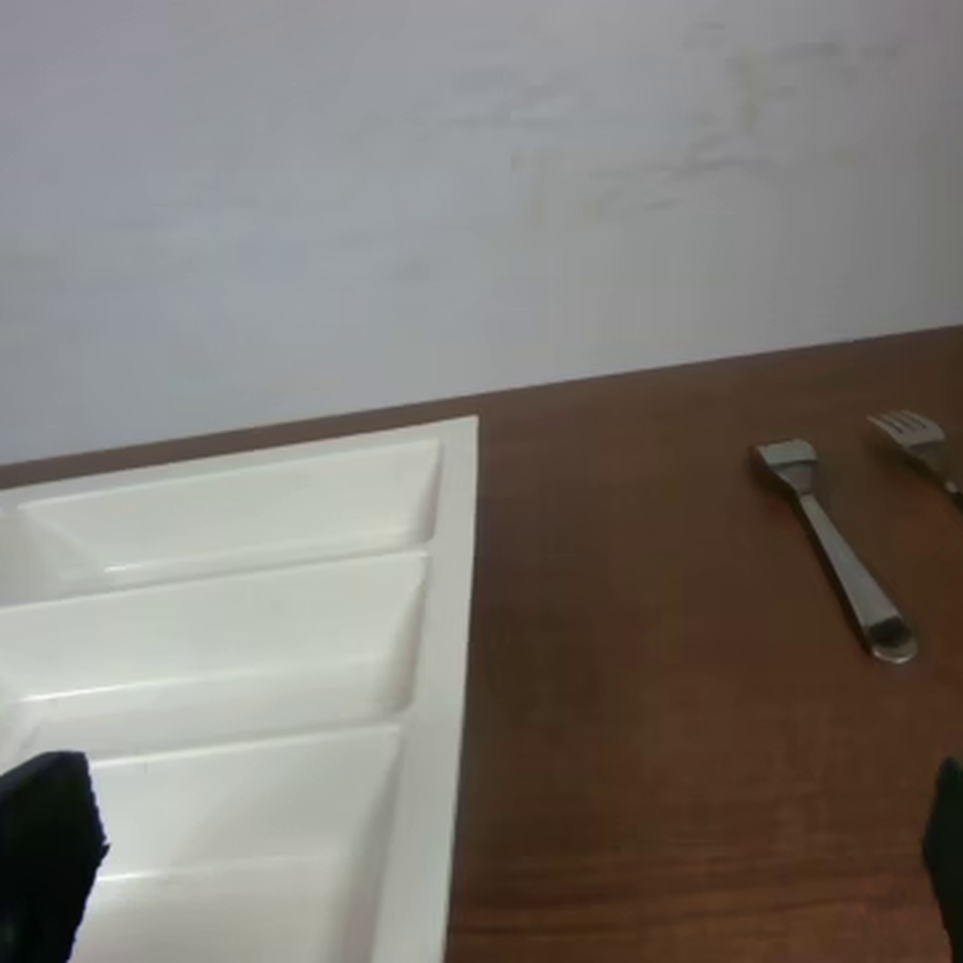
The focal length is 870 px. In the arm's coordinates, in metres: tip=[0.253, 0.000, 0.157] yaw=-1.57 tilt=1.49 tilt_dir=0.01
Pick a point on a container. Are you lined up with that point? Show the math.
Container: pixel (458, 616)
Where the gripper would land, going straight down: below the picture
Gap right in the picture ≈ -0.032 m
Gap up in the picture ≈ 0.164 m
Picture right, in the arm's axes = (cos(yaw), sin(yaw)) = (cos(-1.57), sin(-1.57)) = (0.001, -1.000)
Picture up, in the arm's axes = (-sin(yaw), cos(yaw)) = (1.000, 0.001)
Move = gap right · picture right + gap up · picture up = -0.032 · (0.001, -1.000) + 0.164 · (1.000, 0.001) = (0.164, 0.032) m
Goal = tip + move = (0.253, 0.000) + (0.164, 0.032) = (0.417, 0.032) m
Distance to move = √(0.164² + 0.032²) = 0.167 m
Lined up (within 0.02 m)? 0.167 ≥ 0.02, so no
